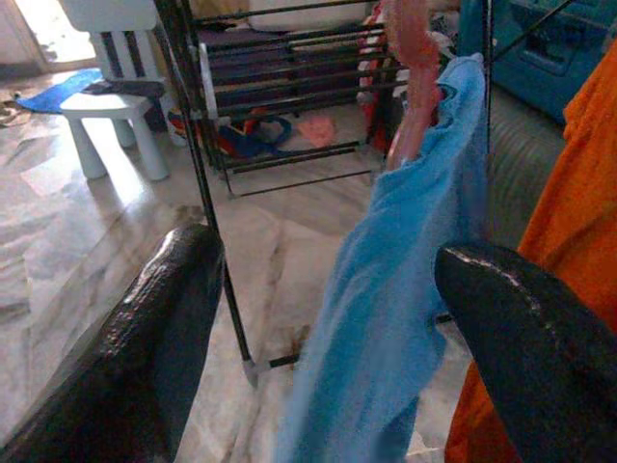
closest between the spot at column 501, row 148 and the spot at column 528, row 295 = spot at column 528, row 295
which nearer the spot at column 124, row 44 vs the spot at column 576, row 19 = spot at column 576, row 19
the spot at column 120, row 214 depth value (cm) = 126
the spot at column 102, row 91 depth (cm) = 133
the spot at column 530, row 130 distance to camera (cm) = 77
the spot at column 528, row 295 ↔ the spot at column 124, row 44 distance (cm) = 157
